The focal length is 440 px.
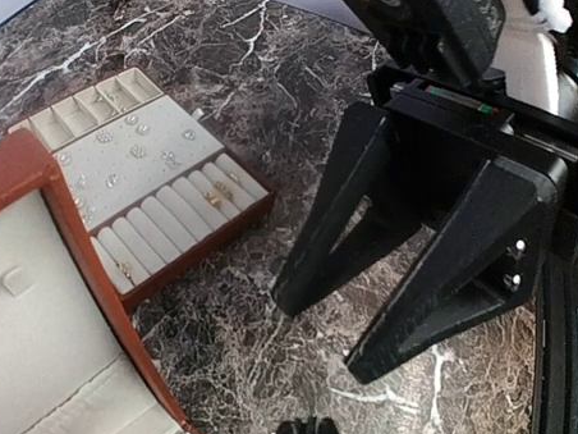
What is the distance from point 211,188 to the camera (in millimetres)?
350

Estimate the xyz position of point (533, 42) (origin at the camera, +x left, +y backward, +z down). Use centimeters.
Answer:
(-7.5, -11.3, -5.3)

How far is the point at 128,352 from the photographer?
0.17 m

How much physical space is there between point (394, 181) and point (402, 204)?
14 mm

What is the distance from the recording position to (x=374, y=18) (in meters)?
0.11

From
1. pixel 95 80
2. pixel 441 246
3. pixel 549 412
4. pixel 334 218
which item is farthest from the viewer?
pixel 95 80

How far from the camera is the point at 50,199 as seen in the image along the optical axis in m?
0.10

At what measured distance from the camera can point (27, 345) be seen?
5.27 inches

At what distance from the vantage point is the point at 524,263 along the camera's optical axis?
135 mm

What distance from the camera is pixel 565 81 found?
0.14 m

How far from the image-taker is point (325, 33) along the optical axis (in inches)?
22.16

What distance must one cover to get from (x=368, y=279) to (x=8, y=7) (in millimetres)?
593

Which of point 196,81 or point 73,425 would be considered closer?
point 73,425

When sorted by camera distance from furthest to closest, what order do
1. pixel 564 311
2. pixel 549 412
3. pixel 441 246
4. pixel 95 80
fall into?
1. pixel 95 80
2. pixel 564 311
3. pixel 549 412
4. pixel 441 246

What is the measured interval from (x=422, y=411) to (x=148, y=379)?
0.21 metres

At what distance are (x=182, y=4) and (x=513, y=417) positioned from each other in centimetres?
61.5

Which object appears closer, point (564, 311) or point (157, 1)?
point (564, 311)

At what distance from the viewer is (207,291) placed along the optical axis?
1.061 feet

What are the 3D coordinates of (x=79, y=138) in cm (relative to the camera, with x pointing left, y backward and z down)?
(18.4, -35.3, -6.7)

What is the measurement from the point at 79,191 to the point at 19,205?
231 mm

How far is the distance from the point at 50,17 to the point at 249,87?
0.30 metres

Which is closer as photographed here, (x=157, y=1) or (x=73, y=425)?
(x=73, y=425)

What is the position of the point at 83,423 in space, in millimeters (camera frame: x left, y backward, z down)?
(96, -174, 96)
